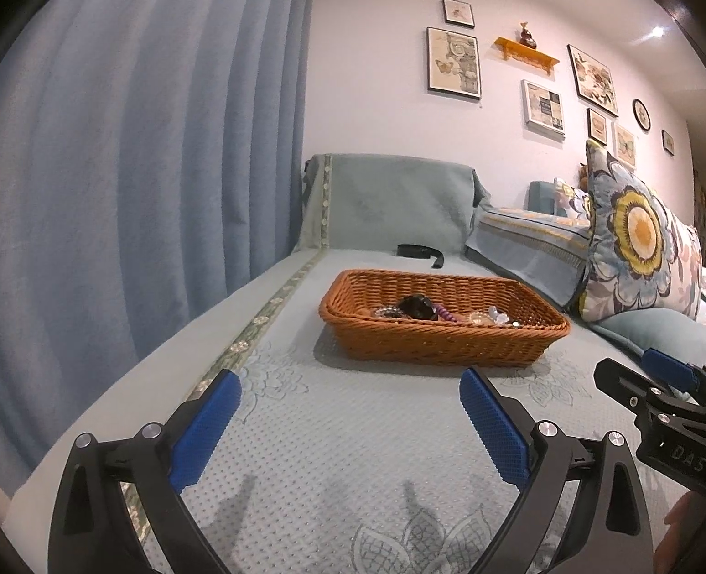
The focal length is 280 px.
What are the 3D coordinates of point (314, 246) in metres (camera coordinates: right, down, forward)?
(-0.166, -0.176, 1.196)

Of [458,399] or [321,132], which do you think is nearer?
[458,399]

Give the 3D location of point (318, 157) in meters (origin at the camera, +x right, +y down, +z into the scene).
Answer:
(-0.162, -0.605, 1.209)

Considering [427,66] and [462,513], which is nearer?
[462,513]

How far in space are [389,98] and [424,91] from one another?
20.1 cm

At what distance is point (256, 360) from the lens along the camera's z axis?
0.984 ft

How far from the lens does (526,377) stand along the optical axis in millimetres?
262

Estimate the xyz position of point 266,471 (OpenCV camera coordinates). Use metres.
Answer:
(-0.059, 0.126, 0.156)

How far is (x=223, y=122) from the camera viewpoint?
0.543 m

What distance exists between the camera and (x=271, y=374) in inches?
10.75

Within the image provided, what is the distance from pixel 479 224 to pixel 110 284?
1255mm

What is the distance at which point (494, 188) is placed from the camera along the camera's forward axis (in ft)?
4.299

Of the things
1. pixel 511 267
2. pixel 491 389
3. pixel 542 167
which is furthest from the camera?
pixel 542 167

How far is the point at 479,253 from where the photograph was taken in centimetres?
105.8

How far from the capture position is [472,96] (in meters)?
1.158

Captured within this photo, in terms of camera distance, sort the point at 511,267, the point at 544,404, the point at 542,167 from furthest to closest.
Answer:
the point at 542,167 → the point at 511,267 → the point at 544,404

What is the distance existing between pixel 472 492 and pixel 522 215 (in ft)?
3.174

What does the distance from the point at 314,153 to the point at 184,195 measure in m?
0.937

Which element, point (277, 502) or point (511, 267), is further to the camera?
point (511, 267)

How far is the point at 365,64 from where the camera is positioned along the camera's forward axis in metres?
1.155

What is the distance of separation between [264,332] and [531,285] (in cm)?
65.0

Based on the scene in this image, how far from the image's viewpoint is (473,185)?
1.208 meters

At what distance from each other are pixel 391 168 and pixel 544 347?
1103 millimetres
